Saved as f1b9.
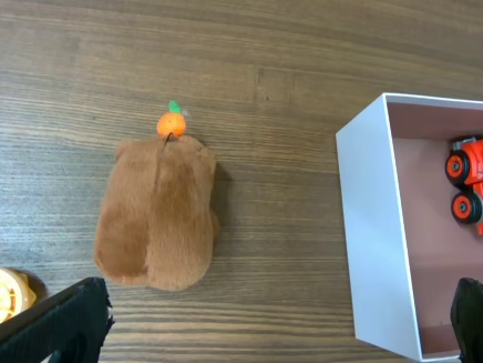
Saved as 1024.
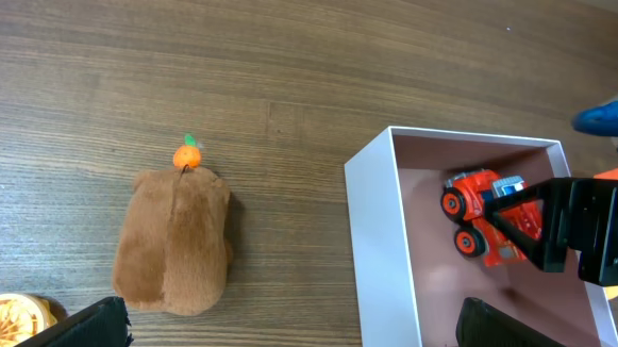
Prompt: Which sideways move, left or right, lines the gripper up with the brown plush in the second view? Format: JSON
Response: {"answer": "left"}

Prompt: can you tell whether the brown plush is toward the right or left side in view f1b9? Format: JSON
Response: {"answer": "left"}

